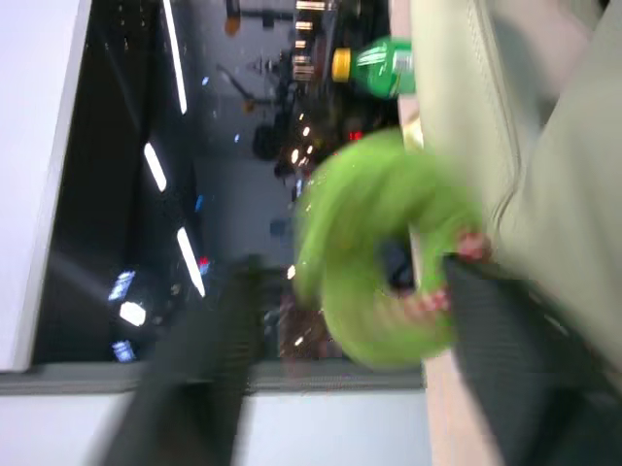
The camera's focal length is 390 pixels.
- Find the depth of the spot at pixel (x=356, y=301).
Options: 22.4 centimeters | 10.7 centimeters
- 10.7 centimeters
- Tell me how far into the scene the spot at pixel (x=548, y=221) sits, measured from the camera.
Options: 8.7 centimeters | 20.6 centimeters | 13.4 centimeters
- 8.7 centimeters
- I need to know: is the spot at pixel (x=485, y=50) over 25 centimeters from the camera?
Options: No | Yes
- No
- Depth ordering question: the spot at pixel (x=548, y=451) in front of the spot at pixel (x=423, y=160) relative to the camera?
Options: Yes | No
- Yes
